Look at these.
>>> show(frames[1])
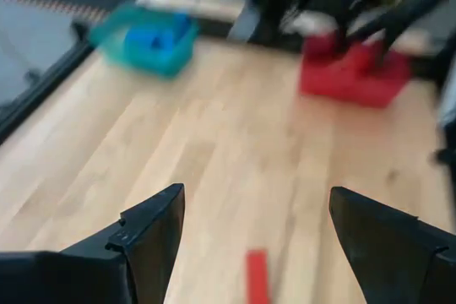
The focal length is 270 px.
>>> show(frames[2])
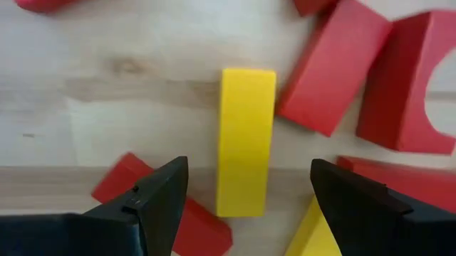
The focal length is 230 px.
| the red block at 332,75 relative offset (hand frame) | 4 cm to the right; 4 cm up; 1 cm forward. |
